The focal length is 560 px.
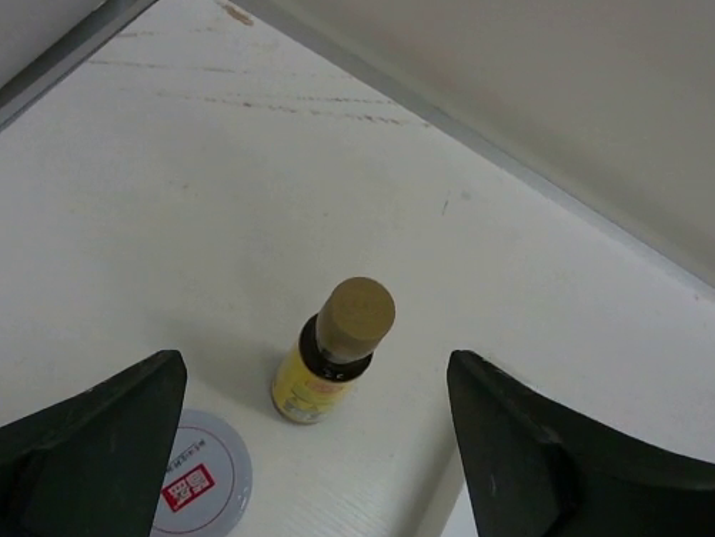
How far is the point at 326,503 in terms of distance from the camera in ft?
1.084

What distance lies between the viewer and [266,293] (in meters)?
0.379

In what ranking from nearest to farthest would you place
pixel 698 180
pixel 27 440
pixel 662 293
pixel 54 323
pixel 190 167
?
1. pixel 27 440
2. pixel 54 323
3. pixel 190 167
4. pixel 698 180
5. pixel 662 293

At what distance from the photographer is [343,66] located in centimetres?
48.9

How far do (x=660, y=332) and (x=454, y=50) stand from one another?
0.279m

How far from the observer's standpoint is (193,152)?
41.2 centimetres

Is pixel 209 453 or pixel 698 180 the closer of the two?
pixel 209 453

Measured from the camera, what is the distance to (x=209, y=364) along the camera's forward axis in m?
0.348

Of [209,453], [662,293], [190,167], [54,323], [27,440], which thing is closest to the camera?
[27,440]

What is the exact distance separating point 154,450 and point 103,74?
0.383 m

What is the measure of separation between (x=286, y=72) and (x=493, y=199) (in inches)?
7.87

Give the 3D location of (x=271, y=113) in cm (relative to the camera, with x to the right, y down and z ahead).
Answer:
(-6.8, -12.2, 44.5)

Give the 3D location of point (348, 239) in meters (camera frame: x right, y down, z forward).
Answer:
(-0.007, -0.021, 0.414)

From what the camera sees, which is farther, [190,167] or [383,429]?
[190,167]

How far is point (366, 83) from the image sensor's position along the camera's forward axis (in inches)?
19.20

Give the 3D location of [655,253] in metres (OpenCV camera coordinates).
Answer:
(0.255, -0.012, 0.487)

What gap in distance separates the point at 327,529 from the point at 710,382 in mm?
325

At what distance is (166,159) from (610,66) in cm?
32.3

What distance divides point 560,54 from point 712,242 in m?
0.207

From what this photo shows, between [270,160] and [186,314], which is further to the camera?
[270,160]

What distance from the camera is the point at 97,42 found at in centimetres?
44.0

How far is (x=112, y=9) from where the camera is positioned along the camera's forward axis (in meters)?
0.492

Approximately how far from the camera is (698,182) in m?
0.440
